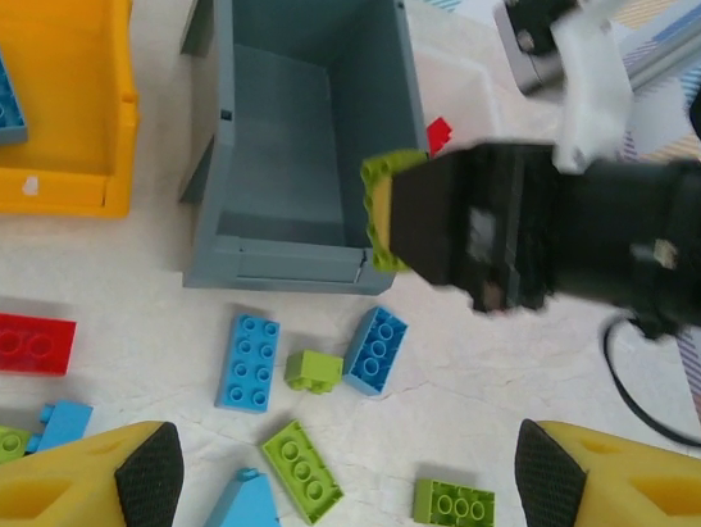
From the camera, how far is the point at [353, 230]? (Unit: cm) About 42.4 cm.
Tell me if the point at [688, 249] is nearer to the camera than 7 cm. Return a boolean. false
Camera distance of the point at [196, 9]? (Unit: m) Close to 0.366 m.
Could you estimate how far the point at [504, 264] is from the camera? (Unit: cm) Depth: 18.2 cm.
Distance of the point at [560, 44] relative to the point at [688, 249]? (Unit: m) roughly 0.083 m
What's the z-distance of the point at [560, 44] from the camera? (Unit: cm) I'd say 17.9 cm.
